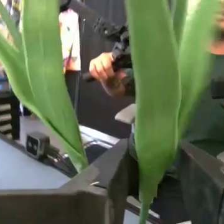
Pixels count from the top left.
gripper lateral delta to the green tulip stem near [150, 156] = Left: 0.1 inches
depth reading for the green tulip stem near [150, 156] = 3.5 inches
